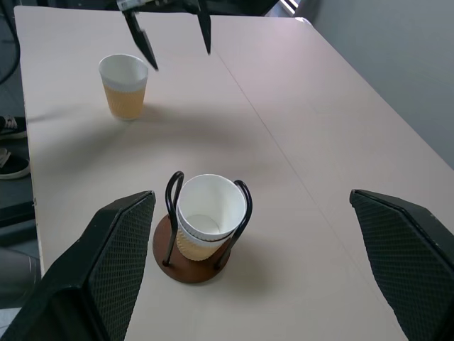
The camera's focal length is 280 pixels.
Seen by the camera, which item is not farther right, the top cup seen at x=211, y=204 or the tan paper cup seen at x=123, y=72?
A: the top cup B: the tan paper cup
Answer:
B: the tan paper cup
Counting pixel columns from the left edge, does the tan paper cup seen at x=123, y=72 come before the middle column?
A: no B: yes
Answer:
B: yes
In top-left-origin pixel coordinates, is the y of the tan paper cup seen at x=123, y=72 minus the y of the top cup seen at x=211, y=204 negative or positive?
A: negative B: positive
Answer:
A: negative
